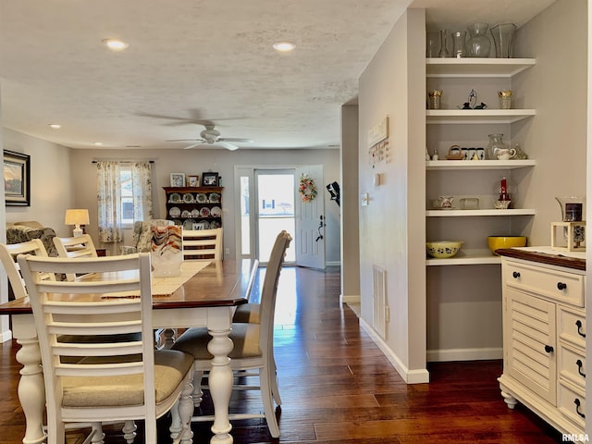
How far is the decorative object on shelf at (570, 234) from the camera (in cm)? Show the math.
Edges: (551, 236), (585, 236)
Actual size ~ 17.1 cm
Apparent size = 585 - 551 = 34 px
Focal length ~ 400 px
Depth = focal length * actual size / apparent size = 400 * 17.1 / 34 = 201.2 cm
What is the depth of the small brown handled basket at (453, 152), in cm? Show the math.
Edges: (445, 156), (464, 156)
Actual size ~ 12.5 cm
Apparent size = 464 - 445 = 19 px
Depth = focal length * actual size / apparent size = 400 * 12.5 / 19 = 263.2 cm
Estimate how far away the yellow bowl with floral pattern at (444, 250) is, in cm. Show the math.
Edges: (426, 249), (460, 249)
Actual size ~ 23.1 cm
Apparent size = 460 - 426 = 34 px
Depth = focal length * actual size / apparent size = 400 * 23.1 / 34 = 271.8 cm
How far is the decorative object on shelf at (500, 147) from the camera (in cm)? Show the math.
Edges: (485, 149), (515, 150)
Actual size ~ 20.7 cm
Apparent size = sqrt((515 - 485)**2 + (150 - 149)**2) = 30 px
Depth = focal length * actual size / apparent size = 400 * 20.7 / 30 = 276.0 cm
